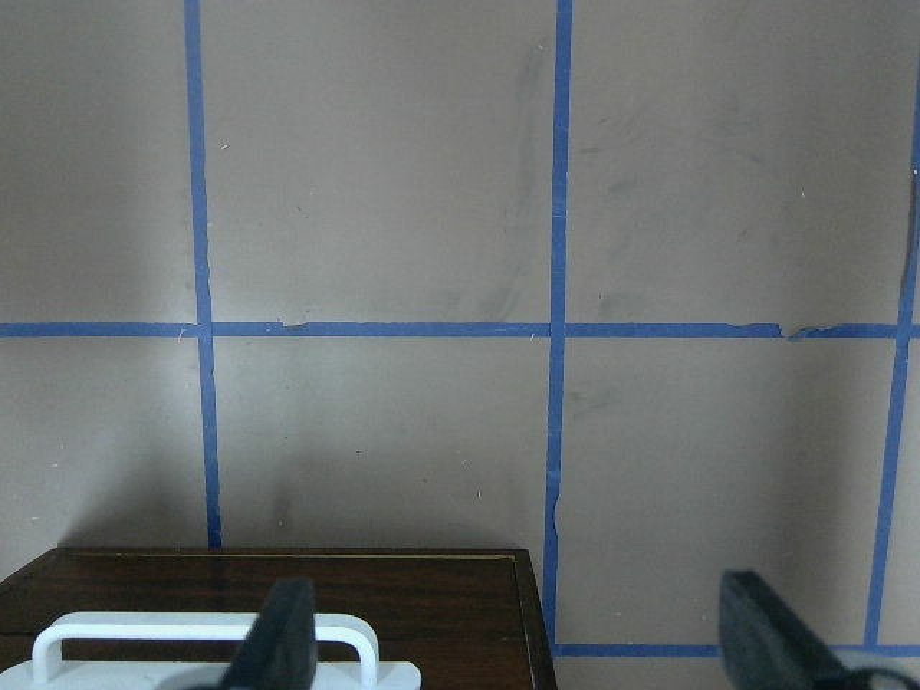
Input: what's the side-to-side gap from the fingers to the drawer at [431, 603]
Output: left: 32 millimetres
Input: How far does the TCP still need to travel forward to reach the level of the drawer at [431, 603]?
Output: approximately 242 millimetres
